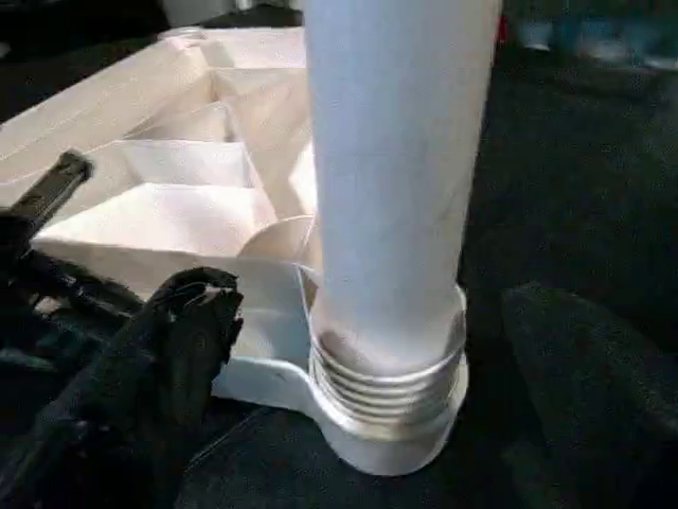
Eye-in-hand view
Depth check: which is nearer the camera, the spot at (539, 450) or the spot at (498, 66)? -> Closer: the spot at (539, 450)
Depth check: which is nearer the camera, the spot at (91, 69) or the spot at (485, 305)? -> Closer: the spot at (485, 305)
Could you estimate how far the spot at (163, 97) is from the camera? -> It's about 38.3 centimetres away.
How far is the spot at (498, 66) located from the spot at (485, 305)? -> Around 45.2 centimetres.
